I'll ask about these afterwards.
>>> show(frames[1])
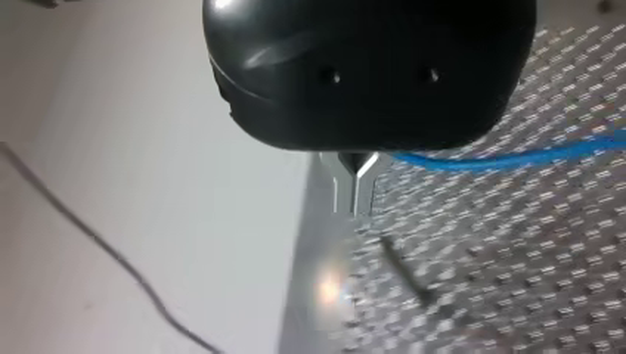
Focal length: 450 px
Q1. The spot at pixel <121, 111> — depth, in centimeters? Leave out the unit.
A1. 54.9

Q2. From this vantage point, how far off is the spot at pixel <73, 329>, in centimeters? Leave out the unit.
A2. 45.6

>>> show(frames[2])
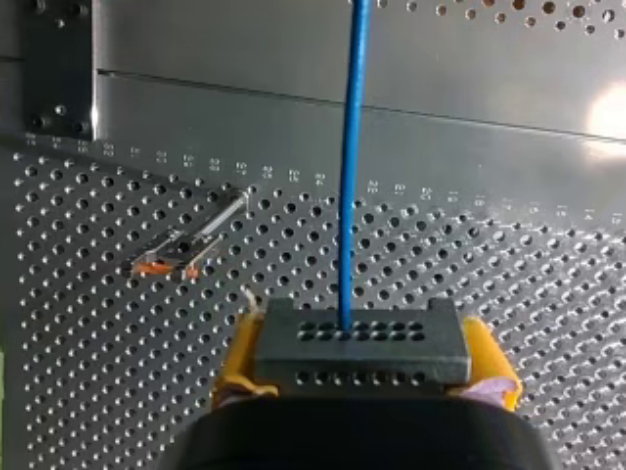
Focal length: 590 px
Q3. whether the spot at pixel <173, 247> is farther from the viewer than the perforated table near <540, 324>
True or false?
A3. False.

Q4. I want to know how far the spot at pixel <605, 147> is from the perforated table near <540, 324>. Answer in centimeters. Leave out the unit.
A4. 14.1

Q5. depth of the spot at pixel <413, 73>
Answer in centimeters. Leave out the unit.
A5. 41.1

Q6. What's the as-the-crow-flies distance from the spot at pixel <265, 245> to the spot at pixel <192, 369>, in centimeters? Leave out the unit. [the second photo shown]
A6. 13.0

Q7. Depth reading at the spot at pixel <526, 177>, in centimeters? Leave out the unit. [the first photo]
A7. 36.2

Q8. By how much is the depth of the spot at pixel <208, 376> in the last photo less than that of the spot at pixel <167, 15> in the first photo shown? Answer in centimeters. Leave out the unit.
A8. 9.1

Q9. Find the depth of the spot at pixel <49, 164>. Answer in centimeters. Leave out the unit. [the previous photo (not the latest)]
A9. 55.8

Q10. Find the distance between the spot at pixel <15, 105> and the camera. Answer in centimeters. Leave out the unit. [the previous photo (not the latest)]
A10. 62.7

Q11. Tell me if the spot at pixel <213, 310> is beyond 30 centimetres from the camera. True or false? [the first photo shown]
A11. True.

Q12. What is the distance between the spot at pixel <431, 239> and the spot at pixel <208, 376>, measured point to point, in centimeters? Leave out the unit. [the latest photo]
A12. 21.9

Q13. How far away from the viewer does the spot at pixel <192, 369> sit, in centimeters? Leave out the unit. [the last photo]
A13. 50.3

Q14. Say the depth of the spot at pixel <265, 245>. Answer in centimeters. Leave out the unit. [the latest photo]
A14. 46.1

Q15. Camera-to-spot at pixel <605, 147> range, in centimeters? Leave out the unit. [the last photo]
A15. 40.8

